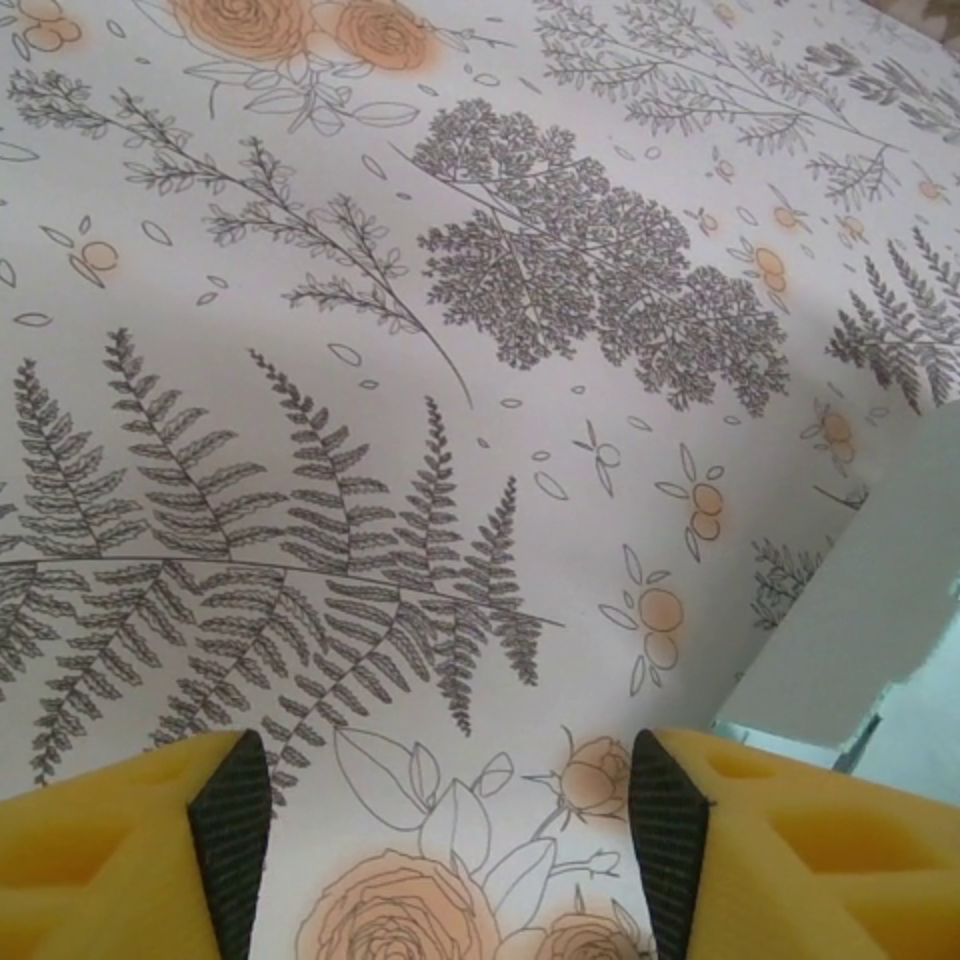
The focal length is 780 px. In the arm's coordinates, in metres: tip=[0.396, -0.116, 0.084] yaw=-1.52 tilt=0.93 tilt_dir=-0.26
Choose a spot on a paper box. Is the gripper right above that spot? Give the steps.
Paper box: pixel (919, 581)
Where the gripper would land: (318, 788)
Gap right in the image: about 0.106 m
Gap up in the image: about 0.036 m
Image right, in the arm's axes = (cos(yaw), sin(yaw)) = (cos(-1.52), sin(-1.52)) = (0.051, -0.999)
Image up, in the arm's axes = (-sin(yaw), cos(yaw)) = (0.999, 0.051)
Move = gap right * image right + gap up * image up = 0.106 * (0.051, -0.999) + 0.036 * (0.999, 0.051) = (0.041, -0.104) m
Goal = tip + move = (0.396, -0.116) + (0.041, -0.104) = (0.437, -0.220) m
Distance to move = sqrt(0.041^2 + (-0.104)^2) = 0.112 m
Lined up (within 0.02 m)? 0.112 >= 0.02, so no
